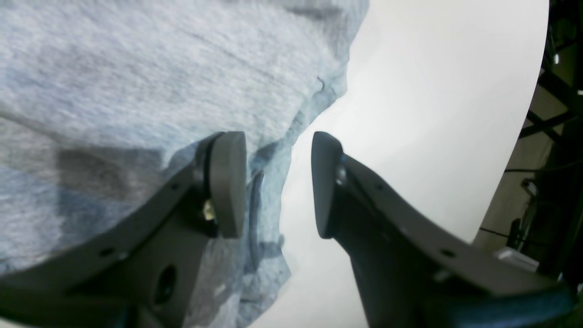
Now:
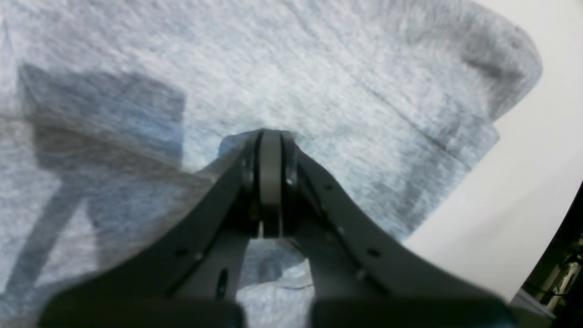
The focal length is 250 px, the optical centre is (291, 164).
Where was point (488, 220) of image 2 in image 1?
[441, 138]
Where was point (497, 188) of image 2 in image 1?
[440, 107]
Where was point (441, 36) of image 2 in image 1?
out of view
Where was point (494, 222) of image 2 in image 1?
[448, 141]
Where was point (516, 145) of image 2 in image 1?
[447, 66]
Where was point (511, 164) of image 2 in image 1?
[447, 84]
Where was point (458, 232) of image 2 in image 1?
[415, 147]
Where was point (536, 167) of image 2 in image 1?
[472, 89]
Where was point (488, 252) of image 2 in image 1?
[451, 172]
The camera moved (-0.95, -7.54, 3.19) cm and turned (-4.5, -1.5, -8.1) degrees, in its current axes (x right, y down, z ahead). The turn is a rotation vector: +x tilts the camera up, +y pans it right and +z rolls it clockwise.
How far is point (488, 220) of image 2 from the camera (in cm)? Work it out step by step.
In image 1: (441, 138)
Lens distortion: small
Without the rotation = (441, 138) rotated by (4.5, 1.5, 8.1) degrees = (455, 140)
Shift in y = 140 − 220 = -80 px
Pixels from centre = 140 − 164 = -24 px
Depth = (focal length × move down − pixels from centre × move ahead) ÷ shift = (250 × (-7.54) − (-24) × 3.19) ÷ (-80) = (-1885 − (-76.56)) ÷ (-80) = -1808.44 ÷ (-80) = 22.6 cm
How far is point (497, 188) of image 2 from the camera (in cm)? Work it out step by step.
In image 1: (440, 107)
Lens distortion: small
Without the rotation = (440, 107) rotated by (4.5, 1.5, 8.1) degrees = (460, 108)
Shift in y = 108 − 188 = -80 px
Pixels from centre = 108 − 164 = -56 px
Depth = (focal length × move down − pixels from centre × move ahead) ÷ shift = (250 × (-7.54) − (-56) × 3.19) ÷ (-80) = (-1885 − (-178.64)) ÷ (-80) = -1706.36 ÷ (-80) = 21.3 cm
